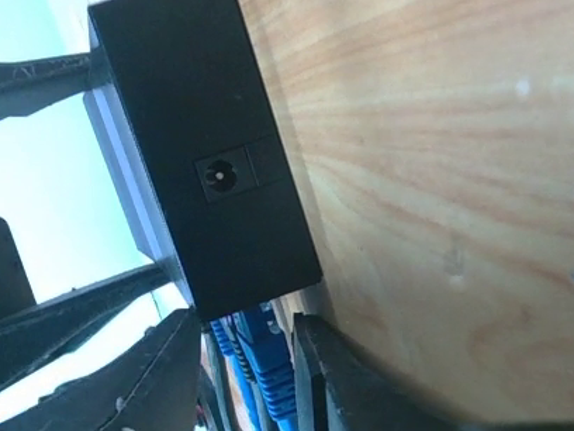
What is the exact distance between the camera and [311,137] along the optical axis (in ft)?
0.358

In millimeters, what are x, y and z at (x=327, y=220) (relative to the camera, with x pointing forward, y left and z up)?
(116, -8, -1)

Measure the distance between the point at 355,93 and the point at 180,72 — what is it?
44 millimetres

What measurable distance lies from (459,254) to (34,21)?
781 millimetres

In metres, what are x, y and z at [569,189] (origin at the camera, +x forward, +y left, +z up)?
(0.056, -0.026, 0.002)

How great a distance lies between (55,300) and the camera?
0.640 ft

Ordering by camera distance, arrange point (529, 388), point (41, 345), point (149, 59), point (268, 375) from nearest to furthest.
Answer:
point (529, 388) < point (149, 59) < point (268, 375) < point (41, 345)

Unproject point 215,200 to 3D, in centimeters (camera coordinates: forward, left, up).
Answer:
(12.2, 1.4, 0.3)

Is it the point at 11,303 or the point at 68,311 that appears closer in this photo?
the point at 68,311

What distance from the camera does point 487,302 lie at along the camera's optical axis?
75 millimetres

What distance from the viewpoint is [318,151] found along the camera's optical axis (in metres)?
0.108

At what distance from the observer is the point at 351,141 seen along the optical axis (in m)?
0.095

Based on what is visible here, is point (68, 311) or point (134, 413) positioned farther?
point (68, 311)

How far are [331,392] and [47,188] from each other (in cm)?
75.7

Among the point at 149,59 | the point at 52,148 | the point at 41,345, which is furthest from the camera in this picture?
the point at 52,148

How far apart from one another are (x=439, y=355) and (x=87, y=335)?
6.16 inches

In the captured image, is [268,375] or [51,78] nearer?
[268,375]

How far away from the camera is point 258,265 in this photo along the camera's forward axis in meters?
0.125

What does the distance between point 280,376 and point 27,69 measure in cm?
12.7

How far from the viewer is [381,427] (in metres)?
0.074

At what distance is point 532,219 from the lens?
62mm

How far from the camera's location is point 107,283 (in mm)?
197
